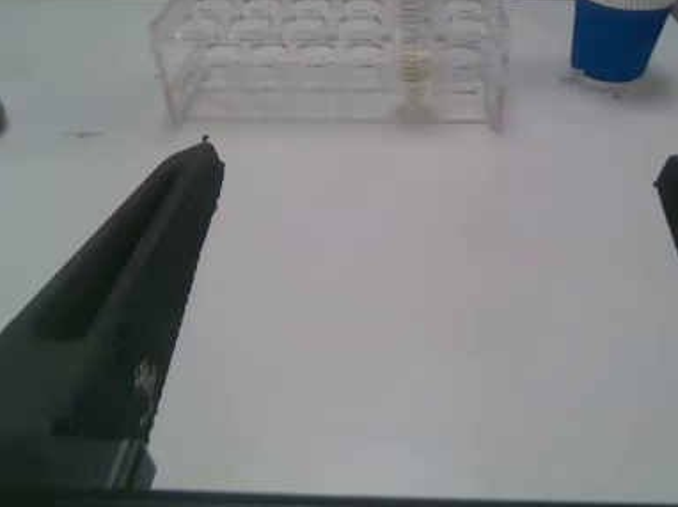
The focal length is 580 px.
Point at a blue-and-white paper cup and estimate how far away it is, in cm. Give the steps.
Pixel: (630, 4)
Endpoints: (575, 15), (664, 21)
Span in the image = sqrt((664 - 575)^2 + (21 - 15)^2) = 89 px
Physical span ≈ 6.2 cm
Distance from the camera = focal length * physical span / span in the image = 580 * 6.2 / 89 = 40.4 cm
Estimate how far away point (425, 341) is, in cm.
27.7
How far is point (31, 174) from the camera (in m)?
0.38
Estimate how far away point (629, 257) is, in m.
0.32
